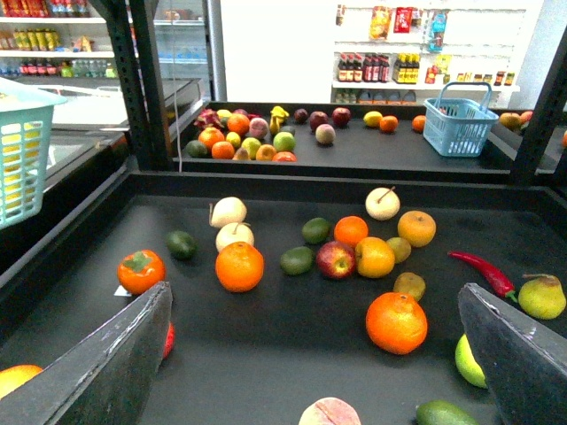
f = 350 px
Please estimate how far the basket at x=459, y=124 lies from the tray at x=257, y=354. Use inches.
about 51.4 inches
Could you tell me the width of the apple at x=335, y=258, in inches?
about 3.3 inches
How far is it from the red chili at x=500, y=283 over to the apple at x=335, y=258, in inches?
about 13.5 inches
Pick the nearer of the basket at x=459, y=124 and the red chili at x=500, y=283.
the red chili
